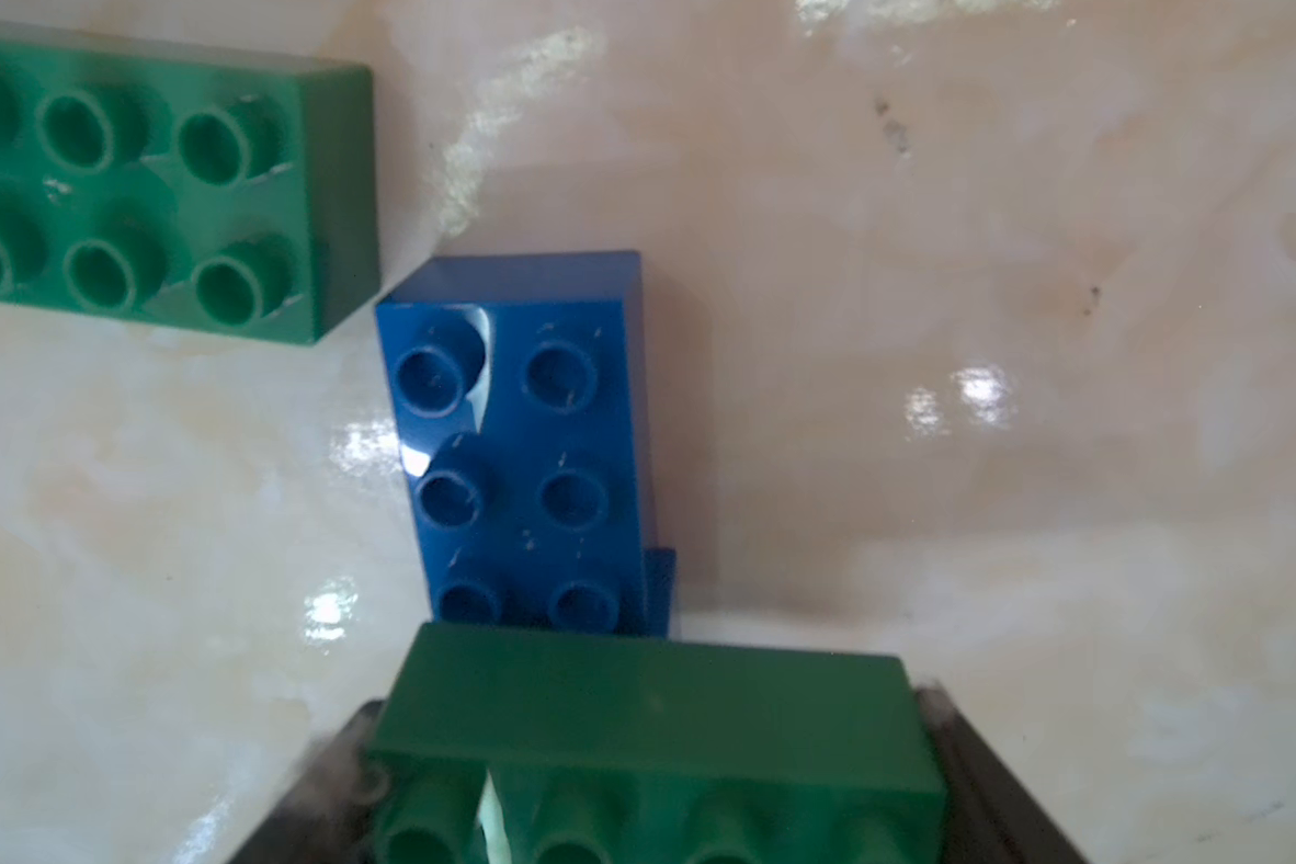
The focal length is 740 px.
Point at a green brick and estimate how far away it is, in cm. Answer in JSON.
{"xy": [106, 177], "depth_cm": 9.0}
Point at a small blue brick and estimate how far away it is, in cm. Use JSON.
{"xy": [509, 337], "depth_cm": 9.3}
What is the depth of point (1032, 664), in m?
0.123
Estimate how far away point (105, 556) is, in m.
0.135
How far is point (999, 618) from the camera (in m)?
0.121
